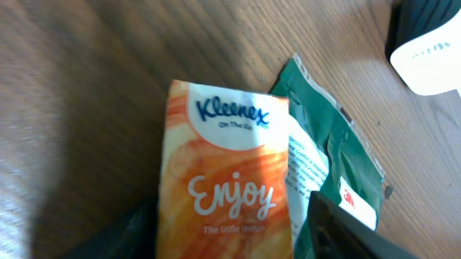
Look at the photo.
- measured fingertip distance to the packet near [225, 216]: 0.02 meters
